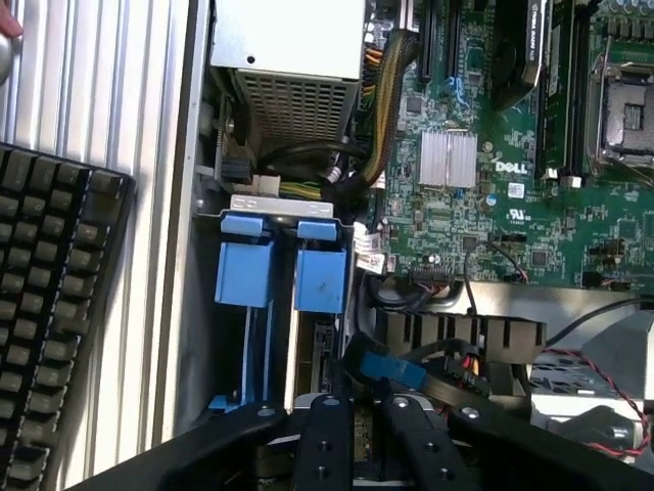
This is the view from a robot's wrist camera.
i need the depth for the spot at pixel x=67, y=419
(1) 637 mm
(2) 307 mm
Answer: (2) 307 mm
Work out how far the spot at pixel x=149, y=259 is from the spot at pixel x=36, y=450.
(1) 81 mm
(2) 159 mm
(3) 41 mm
(4) 21 mm
Answer: (2) 159 mm
How far is the spot at pixel x=36, y=450 from me, looking through this camera?
(1) 101 mm
(2) 493 mm
(3) 290 mm
(4) 171 mm
Answer: (3) 290 mm
The spot at pixel x=149, y=259 closer than the spot at pixel x=354, y=21?
(1) Yes
(2) No
Answer: (2) No
